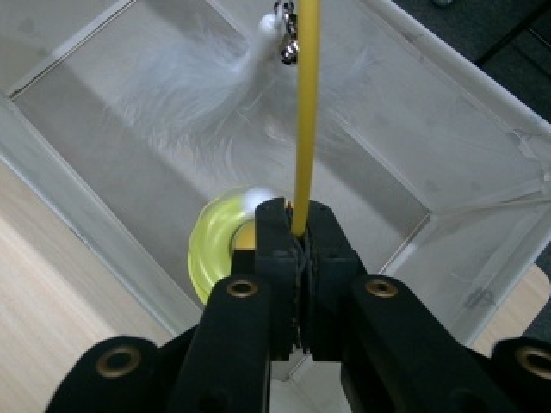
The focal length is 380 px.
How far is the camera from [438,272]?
33.5 cm

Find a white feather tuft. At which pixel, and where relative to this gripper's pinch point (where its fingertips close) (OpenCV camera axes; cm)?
(195, 95), offset (-9.9, -13.9, 32.9)

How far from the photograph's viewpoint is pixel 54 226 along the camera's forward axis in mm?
403

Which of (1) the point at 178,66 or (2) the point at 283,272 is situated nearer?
(2) the point at 283,272

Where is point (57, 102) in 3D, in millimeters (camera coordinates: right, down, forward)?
(-254, -122, 422)

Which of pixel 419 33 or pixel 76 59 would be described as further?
pixel 76 59

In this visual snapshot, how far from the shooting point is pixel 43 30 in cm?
39.7

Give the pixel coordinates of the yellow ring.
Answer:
(216, 245)

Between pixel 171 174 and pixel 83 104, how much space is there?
0.442 ft

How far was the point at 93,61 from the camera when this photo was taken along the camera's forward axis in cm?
43.6

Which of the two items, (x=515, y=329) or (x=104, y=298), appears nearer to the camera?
(x=104, y=298)

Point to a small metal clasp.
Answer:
(288, 47)

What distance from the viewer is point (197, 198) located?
0.42 meters

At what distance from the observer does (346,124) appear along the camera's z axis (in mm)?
451

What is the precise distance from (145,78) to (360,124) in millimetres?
260

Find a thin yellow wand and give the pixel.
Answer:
(307, 104)

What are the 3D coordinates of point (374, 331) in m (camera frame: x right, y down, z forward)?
(0.016, 0.020, 0.062)

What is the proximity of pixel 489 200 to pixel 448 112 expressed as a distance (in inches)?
3.63

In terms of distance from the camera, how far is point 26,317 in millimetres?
384

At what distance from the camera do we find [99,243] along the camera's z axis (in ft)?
0.76

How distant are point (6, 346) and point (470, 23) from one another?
1471mm
